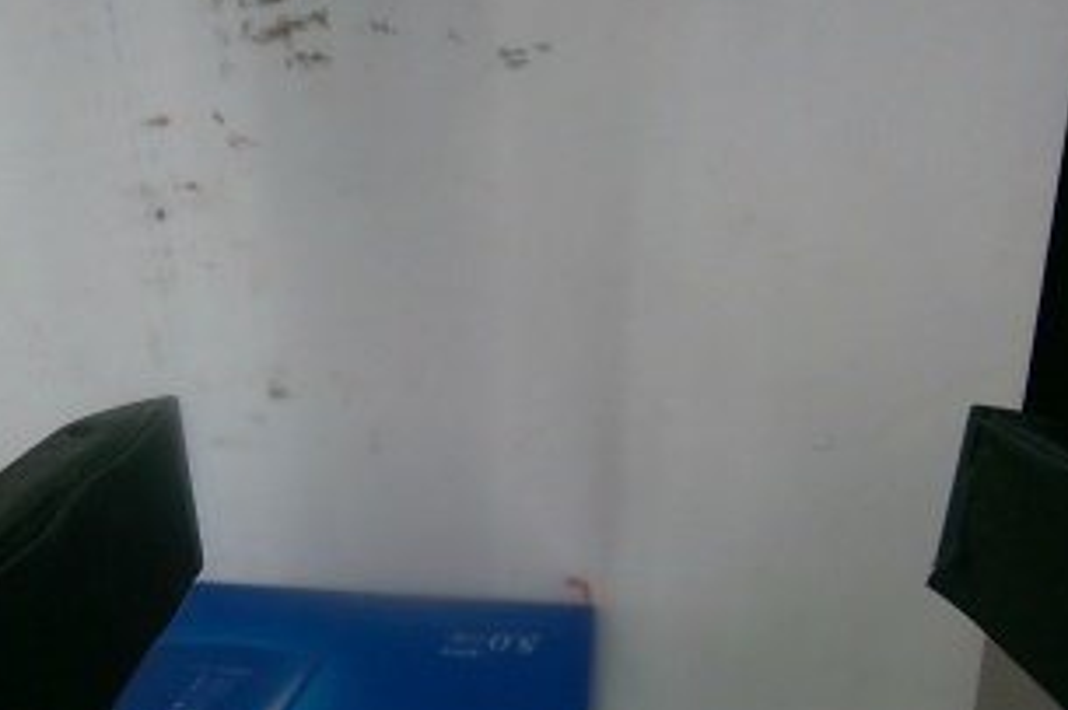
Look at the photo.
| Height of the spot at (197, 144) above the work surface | 0.0 centimetres. |
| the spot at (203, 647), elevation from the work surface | 4.5 centimetres. |
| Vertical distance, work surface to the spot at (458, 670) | 4.8 centimetres. |
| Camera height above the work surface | 25.7 centimetres. |
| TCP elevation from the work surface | 15.1 centimetres. |
